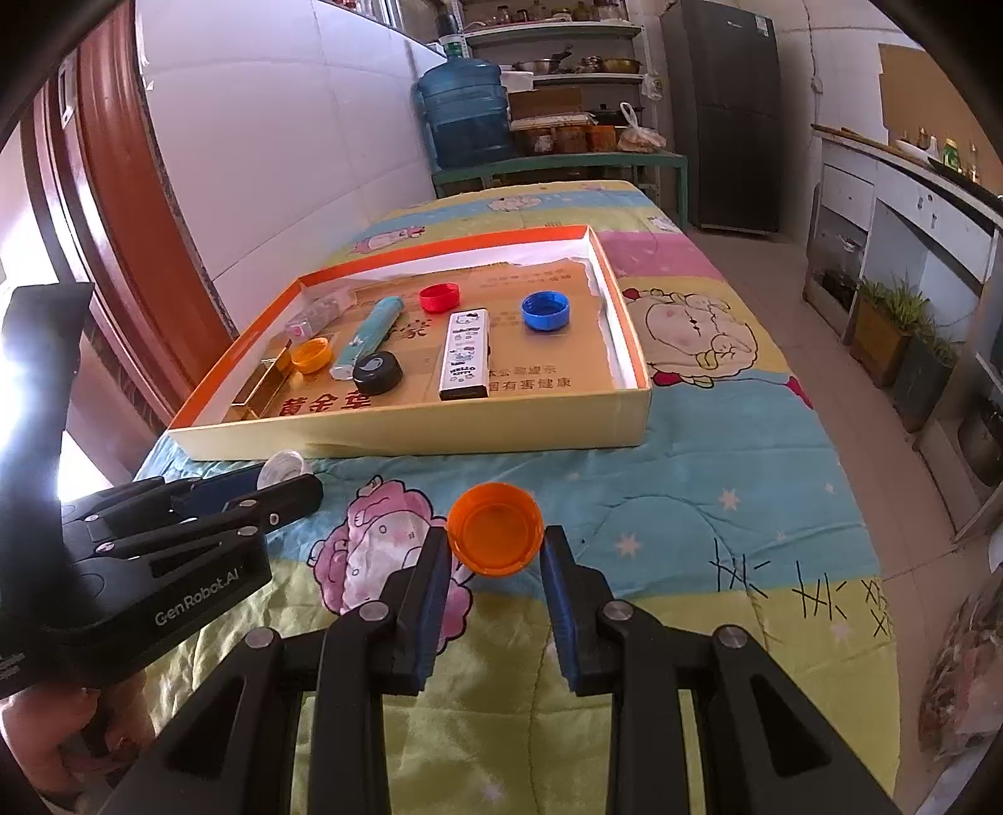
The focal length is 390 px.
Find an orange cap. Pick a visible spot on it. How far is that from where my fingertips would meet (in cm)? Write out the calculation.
Where the fingertips would meet: pixel (500, 544), depth ≈ 12.9 cm
Orange cap: pixel (496, 521), depth ≈ 12.3 cm
Forward = object depth − fingertip depth = 12.3 − 12.9 = -0.6 cm
Right of the fingertips ≈ -0.2 cm
Down from the fingertips ≈ -0.9 cm
Distance = √(forward² + right² + down²) = √((-0.6)² + (-0.2)² + (-0.9)²) = 1.1 cm
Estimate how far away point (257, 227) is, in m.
0.376
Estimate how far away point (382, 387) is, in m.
0.223
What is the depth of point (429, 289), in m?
0.281
